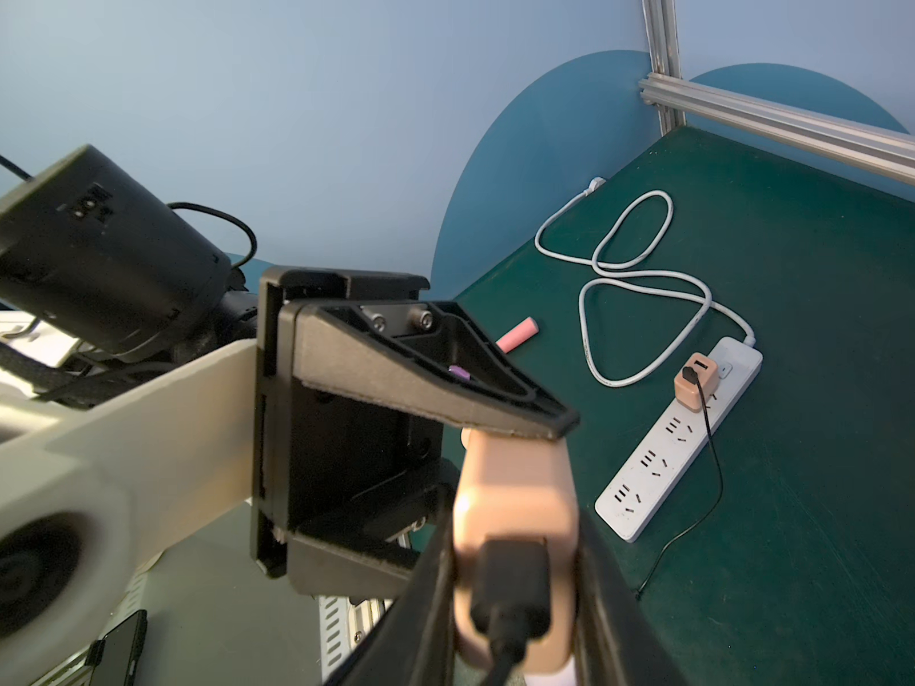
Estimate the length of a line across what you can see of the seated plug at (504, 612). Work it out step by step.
Physical span: about 1.4 cm
Edges: (470, 612), (550, 612)
Span in the image = 550 - 470 = 80 px
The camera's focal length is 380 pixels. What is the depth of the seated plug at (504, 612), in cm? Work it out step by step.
Distance from the camera = focal length * physical span / span in the image = 380 * 1.4 / 80 = 6.7 cm
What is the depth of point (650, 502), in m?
0.38
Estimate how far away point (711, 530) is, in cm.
36.4
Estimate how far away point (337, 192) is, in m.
0.60
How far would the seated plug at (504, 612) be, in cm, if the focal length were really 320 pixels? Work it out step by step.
Distance from the camera = focal length * physical span / span in the image = 320 * 1.4 / 80 = 5.6 cm
